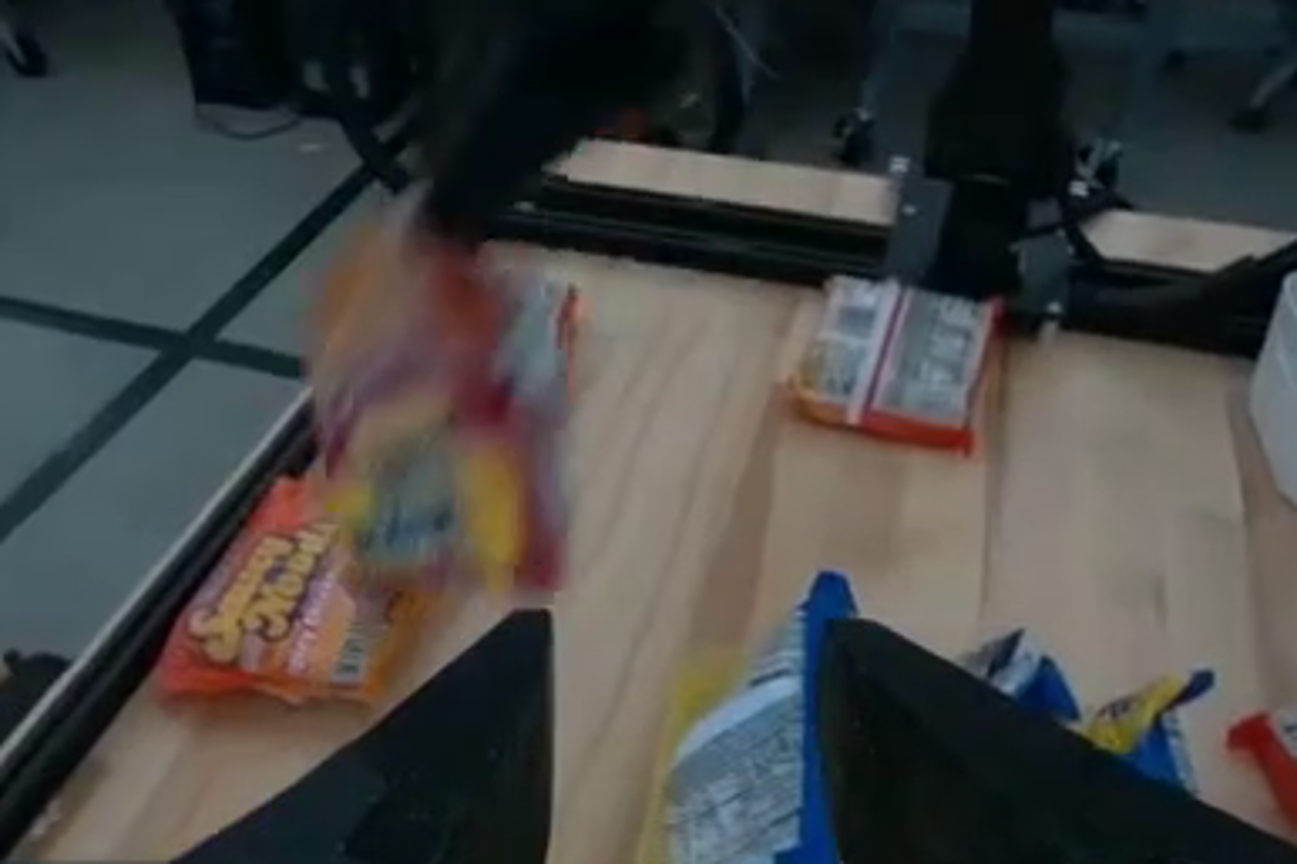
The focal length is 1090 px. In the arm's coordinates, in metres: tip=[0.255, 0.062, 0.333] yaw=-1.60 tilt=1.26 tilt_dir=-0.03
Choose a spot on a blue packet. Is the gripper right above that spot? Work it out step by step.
Blue packet: at (754, 862)
Where the gripper would land: below the picture
Offset right in the picture ≈ 0.036 m
Offset up in the picture ≈ 0.129 m
Picture right, in the arm's axes = (cos(yaw), sin(yaw)) = (cos(-1.60), sin(-1.60)) = (-0.029, -1.000)
Picture up, in the arm's axes = (-sin(yaw), cos(yaw)) = (1.000, -0.029)
Move = offset right × picture right + offset up × picture up = 0.036 × (-0.029, -1.000) + 0.129 × (1.000, -0.029) = (0.128, -0.040) m
Goal = tip + move = (0.255, 0.062) + (0.128, -0.040) = (0.383, 0.022) m
Length of the move = √(0.128² + (-0.040)²) = 0.134 m
Lined up (within 0.02 m)? 0.134 ≥ 0.02, so no
